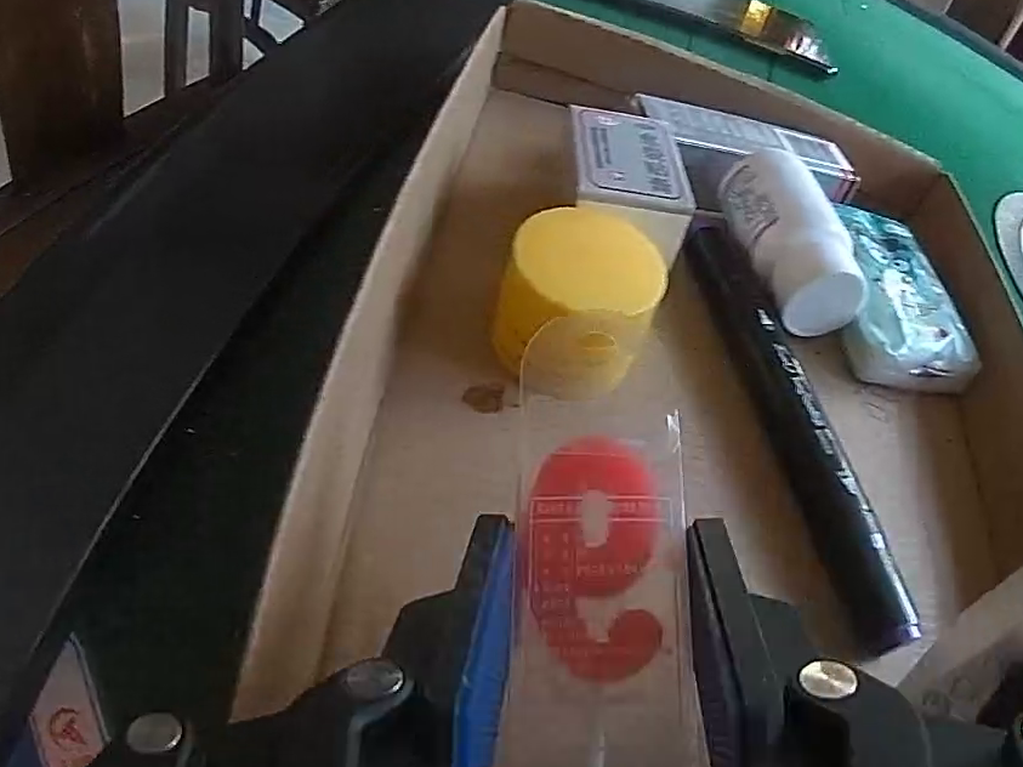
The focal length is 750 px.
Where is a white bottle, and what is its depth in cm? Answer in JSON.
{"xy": [790, 238], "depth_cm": 21.8}
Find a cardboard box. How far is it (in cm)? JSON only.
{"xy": [1021, 370], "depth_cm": 22.5}
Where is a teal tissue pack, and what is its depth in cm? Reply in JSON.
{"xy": [905, 311], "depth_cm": 23.1}
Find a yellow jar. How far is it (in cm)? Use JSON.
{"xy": [580, 297], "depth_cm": 16.7}
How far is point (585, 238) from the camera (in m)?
0.181
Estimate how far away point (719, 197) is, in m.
0.252
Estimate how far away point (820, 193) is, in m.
0.233
